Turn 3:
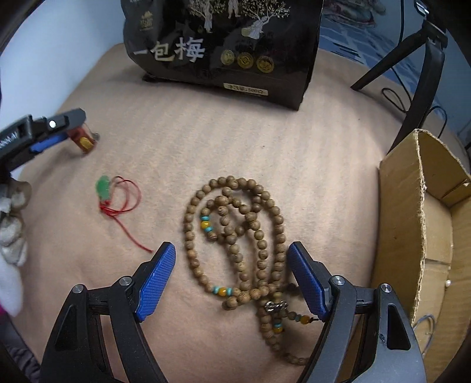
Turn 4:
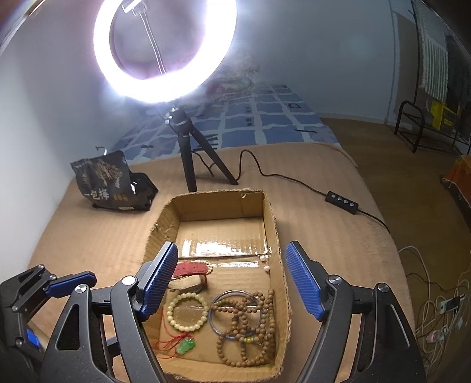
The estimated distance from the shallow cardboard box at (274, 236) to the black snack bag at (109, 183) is 37 cm.
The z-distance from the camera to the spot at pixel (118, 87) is 23 cm.
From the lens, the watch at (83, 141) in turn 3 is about 14 cm away.
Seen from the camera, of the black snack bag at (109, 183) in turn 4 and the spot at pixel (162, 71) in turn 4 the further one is the black snack bag at (109, 183) in turn 4.
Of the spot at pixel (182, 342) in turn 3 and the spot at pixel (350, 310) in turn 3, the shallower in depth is the spot at pixel (350, 310) in turn 3.
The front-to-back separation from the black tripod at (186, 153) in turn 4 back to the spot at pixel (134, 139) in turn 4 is 46 cm.
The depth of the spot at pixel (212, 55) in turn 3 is 14 cm.
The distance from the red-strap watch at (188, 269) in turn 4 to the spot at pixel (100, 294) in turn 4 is 15 cm.
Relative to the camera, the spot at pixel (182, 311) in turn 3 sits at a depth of 10 cm.
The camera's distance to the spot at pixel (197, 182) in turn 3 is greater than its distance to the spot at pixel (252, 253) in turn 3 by 2 cm.
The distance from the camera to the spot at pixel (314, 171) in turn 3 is 14 cm.
